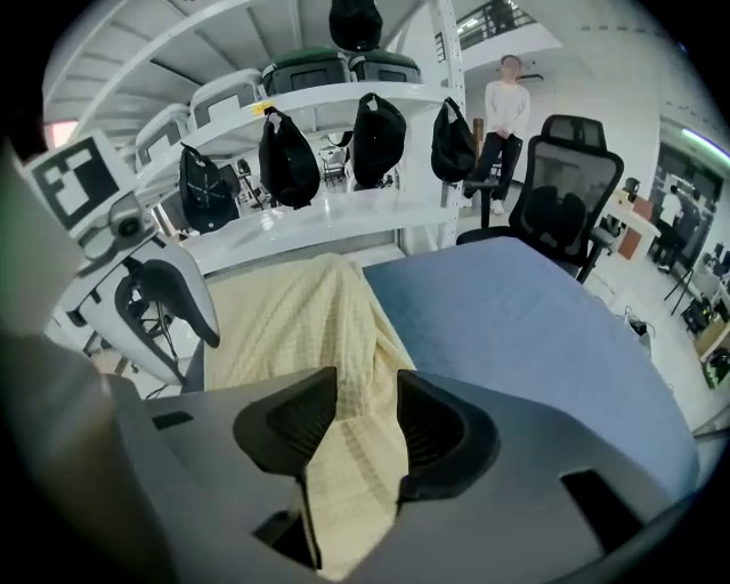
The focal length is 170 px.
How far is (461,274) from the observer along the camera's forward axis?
24.5cm

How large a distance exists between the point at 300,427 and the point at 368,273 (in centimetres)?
23.1

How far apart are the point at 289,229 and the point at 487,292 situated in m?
0.61

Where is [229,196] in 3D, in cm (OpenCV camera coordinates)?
(-41.2, -26.9, 40.2)

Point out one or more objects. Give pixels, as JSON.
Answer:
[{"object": "person", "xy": [502, 115]}]

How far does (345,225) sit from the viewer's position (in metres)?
0.56

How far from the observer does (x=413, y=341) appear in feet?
0.58

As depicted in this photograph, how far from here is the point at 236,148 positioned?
622 mm

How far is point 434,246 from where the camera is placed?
0.84 meters

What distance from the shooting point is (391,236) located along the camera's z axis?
53.01 inches

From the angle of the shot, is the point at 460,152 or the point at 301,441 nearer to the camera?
the point at 301,441

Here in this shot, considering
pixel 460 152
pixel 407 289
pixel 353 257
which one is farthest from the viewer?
pixel 353 257

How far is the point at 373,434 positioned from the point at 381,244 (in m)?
1.34

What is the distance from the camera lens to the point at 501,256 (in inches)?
10.52

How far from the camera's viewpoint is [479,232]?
0.78 m

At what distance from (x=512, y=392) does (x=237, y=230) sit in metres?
1.01

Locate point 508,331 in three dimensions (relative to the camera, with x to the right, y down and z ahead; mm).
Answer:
(161, 51, 162)
